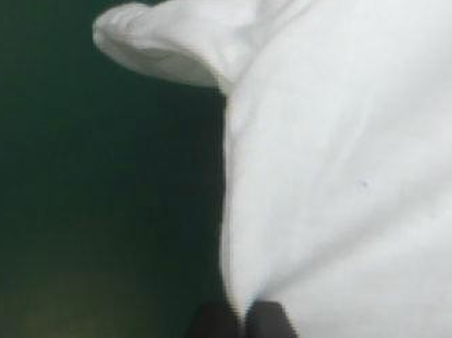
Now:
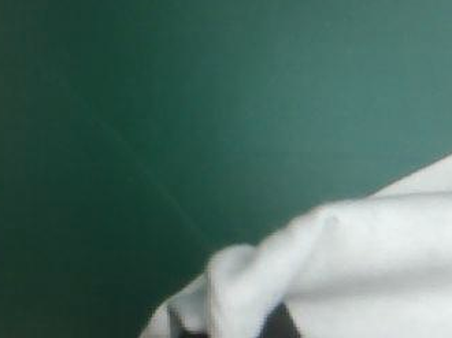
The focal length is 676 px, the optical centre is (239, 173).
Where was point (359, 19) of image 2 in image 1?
out of view
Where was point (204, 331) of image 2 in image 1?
on the gripper
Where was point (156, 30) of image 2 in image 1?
out of view
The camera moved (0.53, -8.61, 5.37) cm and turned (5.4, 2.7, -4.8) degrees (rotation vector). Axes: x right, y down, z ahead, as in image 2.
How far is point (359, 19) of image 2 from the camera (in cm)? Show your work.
Match in image 1: out of view, so can't triangulate
Depth ≈ 21.0 cm
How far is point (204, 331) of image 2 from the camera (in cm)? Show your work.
Match in image 1: it moves with the camera, so can't triangulate
Depth ≈ 10.3 cm
